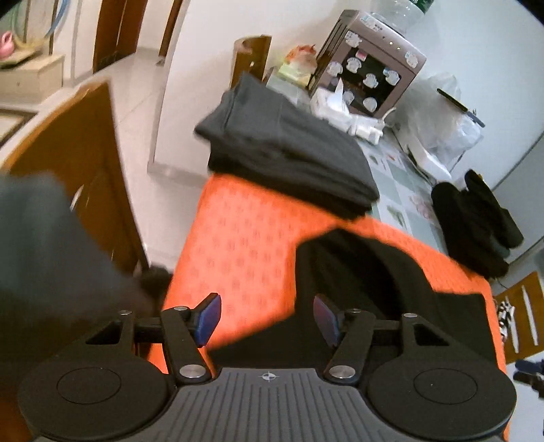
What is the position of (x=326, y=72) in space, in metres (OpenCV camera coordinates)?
(0.177, -0.507, 0.653)

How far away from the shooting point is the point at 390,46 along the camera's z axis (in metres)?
0.54

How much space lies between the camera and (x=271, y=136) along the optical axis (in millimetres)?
339

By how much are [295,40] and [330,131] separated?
63.3 cm

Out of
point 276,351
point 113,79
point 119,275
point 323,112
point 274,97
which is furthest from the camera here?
point 113,79

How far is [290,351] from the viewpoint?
226 millimetres

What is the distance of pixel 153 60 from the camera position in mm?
2212

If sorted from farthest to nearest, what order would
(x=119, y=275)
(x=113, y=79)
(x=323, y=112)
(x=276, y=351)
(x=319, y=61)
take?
(x=113, y=79)
(x=319, y=61)
(x=323, y=112)
(x=276, y=351)
(x=119, y=275)

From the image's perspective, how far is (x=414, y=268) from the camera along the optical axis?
1.073 feet

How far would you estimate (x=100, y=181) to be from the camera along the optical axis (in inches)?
10.21

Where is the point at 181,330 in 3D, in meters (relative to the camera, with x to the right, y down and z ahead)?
(-0.030, 0.032, 0.081)

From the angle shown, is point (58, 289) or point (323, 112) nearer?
point (58, 289)

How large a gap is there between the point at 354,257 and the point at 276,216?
4.64 inches

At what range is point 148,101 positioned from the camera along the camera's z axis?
169.1 cm

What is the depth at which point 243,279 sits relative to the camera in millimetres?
273

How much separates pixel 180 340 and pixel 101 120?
0.27 m

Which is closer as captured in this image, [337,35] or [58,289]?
[58,289]

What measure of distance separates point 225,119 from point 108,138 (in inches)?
6.44

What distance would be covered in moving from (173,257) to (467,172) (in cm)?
114.7

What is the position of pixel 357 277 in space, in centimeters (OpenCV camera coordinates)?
(11.4, 5.1, 31.0)

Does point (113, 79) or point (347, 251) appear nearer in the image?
point (347, 251)

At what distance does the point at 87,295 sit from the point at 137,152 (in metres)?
1.47

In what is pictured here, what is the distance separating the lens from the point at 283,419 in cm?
4.3
